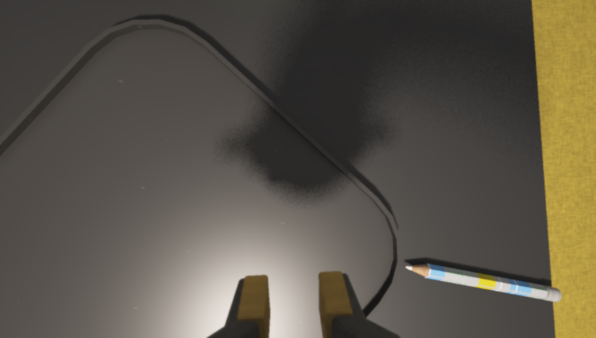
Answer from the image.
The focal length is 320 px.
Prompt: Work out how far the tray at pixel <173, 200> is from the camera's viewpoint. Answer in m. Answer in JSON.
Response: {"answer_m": 0.203}

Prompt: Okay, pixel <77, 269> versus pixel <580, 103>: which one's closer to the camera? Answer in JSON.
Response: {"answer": "pixel <77, 269>"}

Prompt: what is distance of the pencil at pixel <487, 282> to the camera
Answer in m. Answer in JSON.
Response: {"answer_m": 0.215}

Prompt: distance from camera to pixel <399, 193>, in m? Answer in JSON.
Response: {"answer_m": 0.218}

